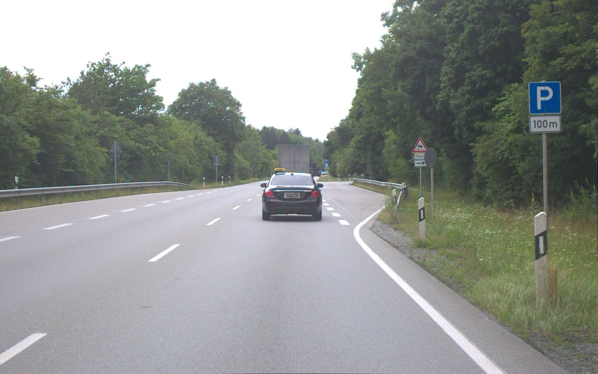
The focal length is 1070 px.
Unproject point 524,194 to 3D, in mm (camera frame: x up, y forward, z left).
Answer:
(-401, 40392, -8592)

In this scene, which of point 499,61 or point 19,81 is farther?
point 19,81

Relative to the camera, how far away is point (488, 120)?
150ft

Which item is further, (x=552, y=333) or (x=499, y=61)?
(x=499, y=61)

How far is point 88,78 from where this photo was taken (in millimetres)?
75543

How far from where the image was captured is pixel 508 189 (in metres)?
41.1

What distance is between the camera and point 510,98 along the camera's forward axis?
1578 inches

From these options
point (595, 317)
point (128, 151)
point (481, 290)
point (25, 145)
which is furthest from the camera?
point (128, 151)

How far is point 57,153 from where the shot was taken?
197ft

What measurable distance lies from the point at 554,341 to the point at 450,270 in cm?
683

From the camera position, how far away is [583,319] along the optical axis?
33.4 feet

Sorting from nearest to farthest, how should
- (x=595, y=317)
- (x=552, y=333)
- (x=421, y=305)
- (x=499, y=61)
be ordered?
(x=552, y=333)
(x=595, y=317)
(x=421, y=305)
(x=499, y=61)

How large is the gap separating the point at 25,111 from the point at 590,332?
50399mm

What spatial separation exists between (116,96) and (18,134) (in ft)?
88.0

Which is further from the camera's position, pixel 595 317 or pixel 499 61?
pixel 499 61

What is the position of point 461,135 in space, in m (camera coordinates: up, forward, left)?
(2.55, 57.78, -8.90)

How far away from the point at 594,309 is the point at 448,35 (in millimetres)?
44771

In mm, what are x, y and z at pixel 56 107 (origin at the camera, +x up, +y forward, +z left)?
(4039, 57282, 12928)

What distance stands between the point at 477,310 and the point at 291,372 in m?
4.26

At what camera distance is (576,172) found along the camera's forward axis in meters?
35.1

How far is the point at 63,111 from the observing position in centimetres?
5697

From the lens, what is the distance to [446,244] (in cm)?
2153

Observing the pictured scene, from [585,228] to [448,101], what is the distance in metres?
29.1
